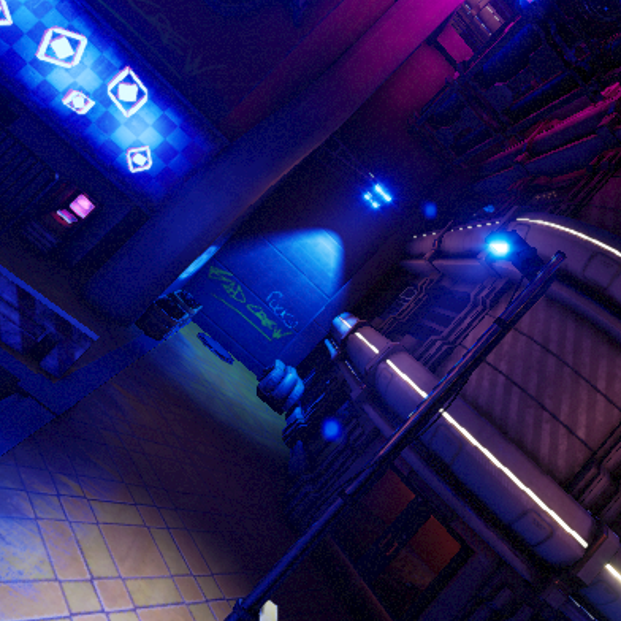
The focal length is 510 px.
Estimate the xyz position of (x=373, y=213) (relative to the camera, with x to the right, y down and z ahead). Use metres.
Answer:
(2.82, -4.26, 21.90)

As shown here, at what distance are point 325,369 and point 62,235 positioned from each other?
10.9 metres

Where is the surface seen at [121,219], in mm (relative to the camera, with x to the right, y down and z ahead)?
(-5344, -2654, 15702)

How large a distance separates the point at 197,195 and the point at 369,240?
954 centimetres

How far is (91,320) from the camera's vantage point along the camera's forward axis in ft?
44.1

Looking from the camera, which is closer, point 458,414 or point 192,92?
point 458,414

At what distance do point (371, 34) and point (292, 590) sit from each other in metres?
16.6

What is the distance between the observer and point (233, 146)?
49.0 feet

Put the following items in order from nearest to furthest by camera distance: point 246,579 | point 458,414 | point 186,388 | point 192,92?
point 246,579, point 458,414, point 186,388, point 192,92

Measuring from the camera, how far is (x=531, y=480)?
8.73 m

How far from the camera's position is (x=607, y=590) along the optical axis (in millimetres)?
8603

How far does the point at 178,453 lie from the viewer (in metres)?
10.8

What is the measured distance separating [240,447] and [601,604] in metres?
8.85

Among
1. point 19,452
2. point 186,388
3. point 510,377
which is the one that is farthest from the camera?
point 186,388

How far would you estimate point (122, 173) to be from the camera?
14870 millimetres

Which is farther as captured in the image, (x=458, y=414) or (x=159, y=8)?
(x=159, y=8)

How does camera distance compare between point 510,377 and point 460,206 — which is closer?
point 510,377

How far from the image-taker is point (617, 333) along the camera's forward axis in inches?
363

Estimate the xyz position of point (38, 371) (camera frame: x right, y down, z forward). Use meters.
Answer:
(-4.57, 1.04, 9.58)

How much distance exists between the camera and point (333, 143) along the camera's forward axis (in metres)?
21.5

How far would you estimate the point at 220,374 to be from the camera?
59.8 feet

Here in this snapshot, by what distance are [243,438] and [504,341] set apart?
25.0 ft

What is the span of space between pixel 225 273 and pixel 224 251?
0.92 metres
